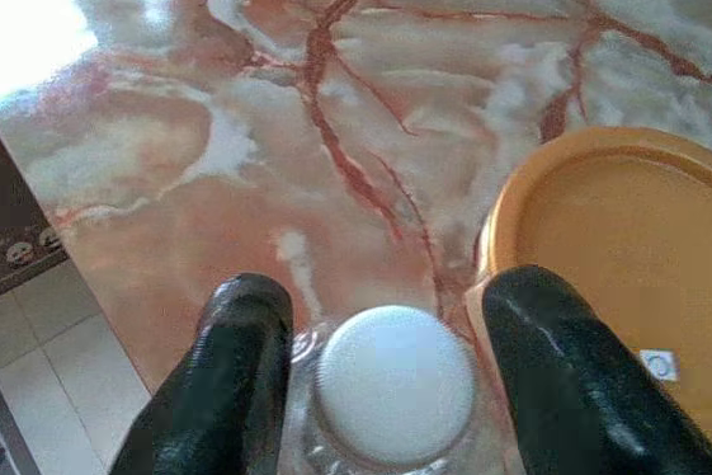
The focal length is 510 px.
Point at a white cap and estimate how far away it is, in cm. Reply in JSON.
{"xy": [396, 374], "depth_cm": 8.8}
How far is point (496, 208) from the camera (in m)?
0.20
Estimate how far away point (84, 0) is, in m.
0.31
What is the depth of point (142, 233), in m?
0.25
